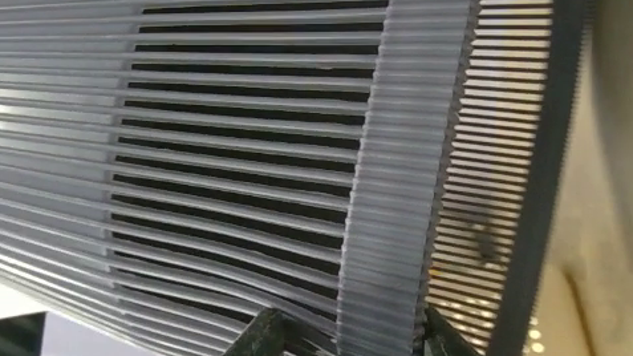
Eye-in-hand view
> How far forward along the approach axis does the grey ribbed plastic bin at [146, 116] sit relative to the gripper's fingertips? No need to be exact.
3 centimeters
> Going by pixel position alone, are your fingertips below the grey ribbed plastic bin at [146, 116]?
yes
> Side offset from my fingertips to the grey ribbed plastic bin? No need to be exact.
5 centimeters left
